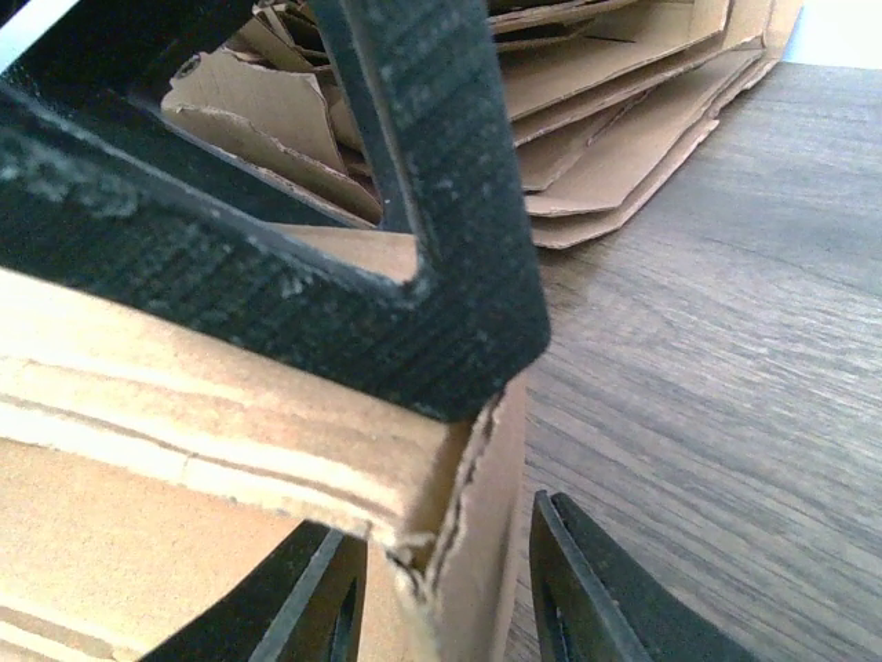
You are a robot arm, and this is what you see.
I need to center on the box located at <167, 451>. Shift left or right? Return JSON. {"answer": "left"}
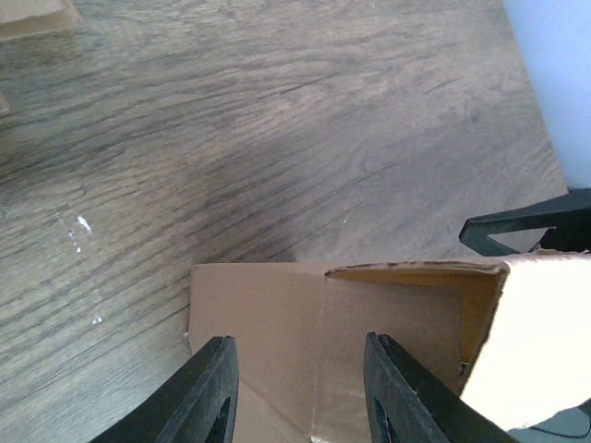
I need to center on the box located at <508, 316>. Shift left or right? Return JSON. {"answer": "right"}
